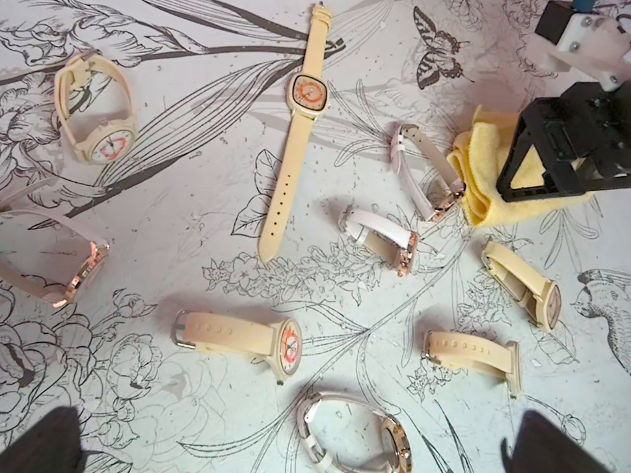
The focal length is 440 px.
Along the image's vertical axis, the cream-strapped watch at (308,90) is displaced from the rose-rimmed watch at (368,231) in this direction: up.
In the image, the cream watch at (533,290) is, relative to the rose-rimmed watch at (368,231), on the right.
In the image, the cream watch at (533,290) is, relative to the cream-strapped watch at (308,90), on the right.
Vertical direction in the photo, the cream watch at (533,290) to the cream-strapped watch at (308,90): up.
